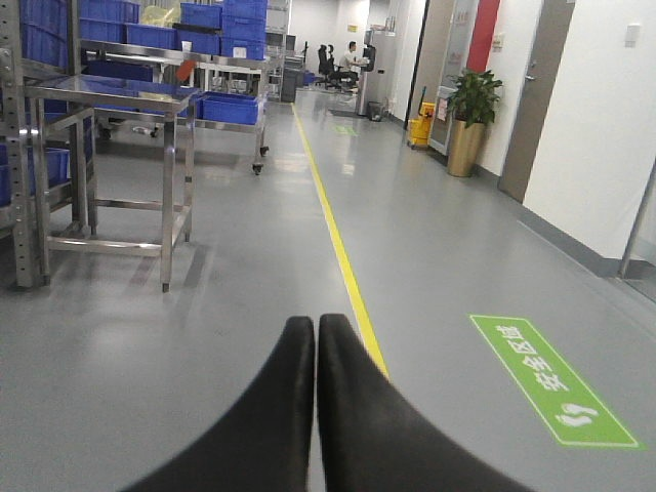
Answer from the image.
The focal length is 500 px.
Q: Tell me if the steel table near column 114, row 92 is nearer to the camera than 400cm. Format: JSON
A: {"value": true}
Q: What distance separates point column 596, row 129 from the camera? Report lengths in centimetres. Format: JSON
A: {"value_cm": 302.3}
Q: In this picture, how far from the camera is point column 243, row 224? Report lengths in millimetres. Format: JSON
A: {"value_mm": 2915}
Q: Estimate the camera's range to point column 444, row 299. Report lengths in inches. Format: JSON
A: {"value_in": 91.8}
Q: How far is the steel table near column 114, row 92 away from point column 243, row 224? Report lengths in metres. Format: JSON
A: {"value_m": 1.198}
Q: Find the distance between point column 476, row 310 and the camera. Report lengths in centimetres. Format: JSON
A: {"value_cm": 227.0}
